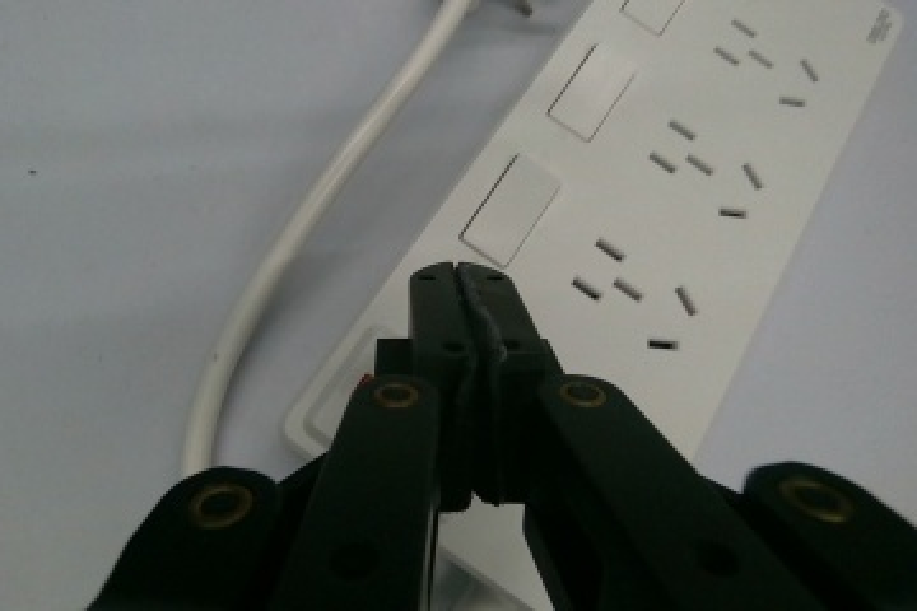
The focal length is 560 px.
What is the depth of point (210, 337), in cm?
14.7
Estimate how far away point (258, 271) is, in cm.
13.9
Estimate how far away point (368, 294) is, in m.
0.156
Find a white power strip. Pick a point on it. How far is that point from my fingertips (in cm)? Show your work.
Where the fingertips would meet: at (467, 315), depth ~ 11.2 cm
White power strip: at (632, 197), depth ~ 14.6 cm
Forward = object depth - fingertip depth = 14.6 - 11.2 = 3.4 cm
Right of the fingertips ~ 4.7 cm
Down from the fingertips ~ -3.1 cm
Total distance = sqrt(forward**2 + right**2 + down**2) = sqrt(3.4**2 + 4.7**2 + (-3.1)**2) = 6.6 cm
